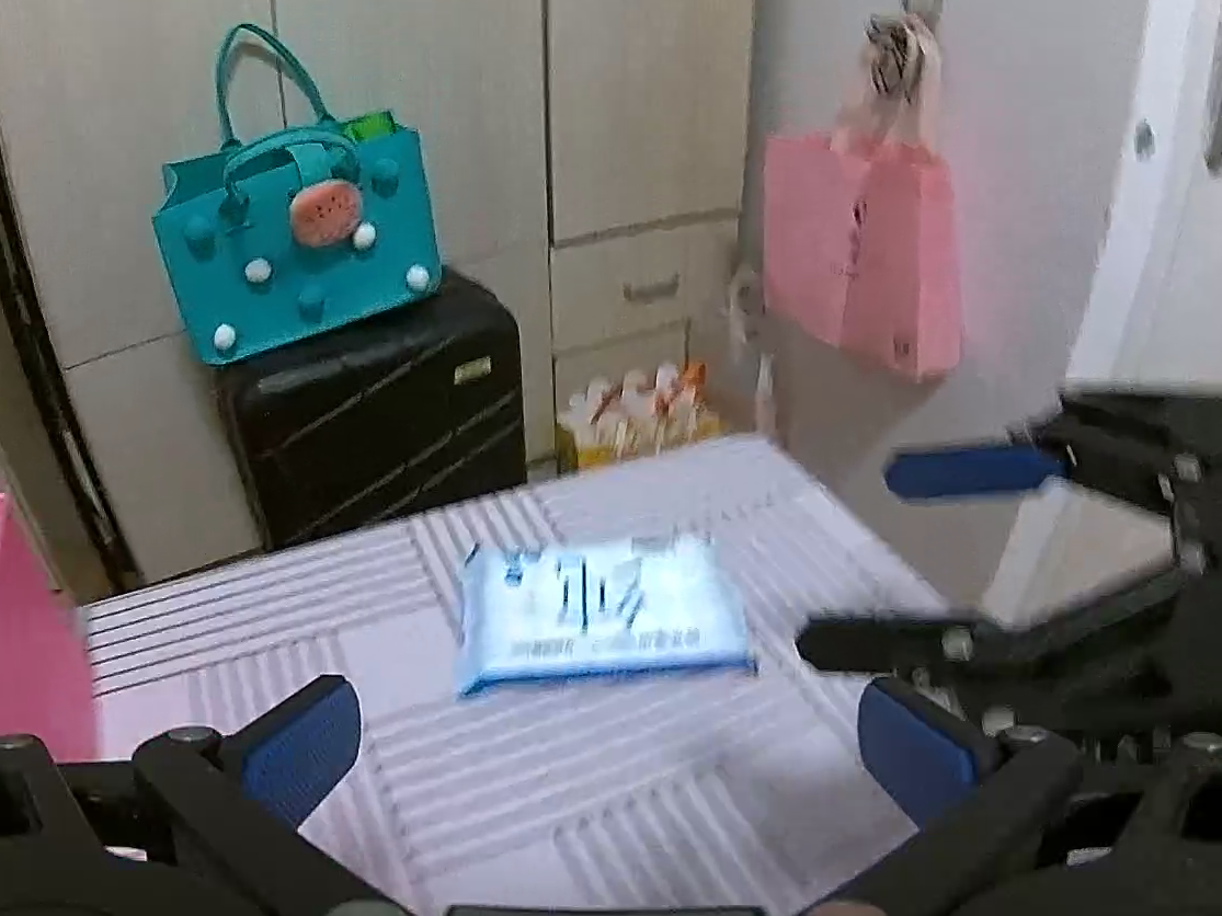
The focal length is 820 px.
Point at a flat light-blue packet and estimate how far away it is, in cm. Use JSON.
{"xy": [604, 625], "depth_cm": 36.0}
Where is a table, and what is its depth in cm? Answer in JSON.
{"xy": [593, 805], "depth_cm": 30.1}
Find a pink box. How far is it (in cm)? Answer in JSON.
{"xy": [34, 663], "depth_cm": 26.0}
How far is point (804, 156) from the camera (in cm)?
98.8
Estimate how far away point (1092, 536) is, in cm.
101.2
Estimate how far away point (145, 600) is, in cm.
37.8
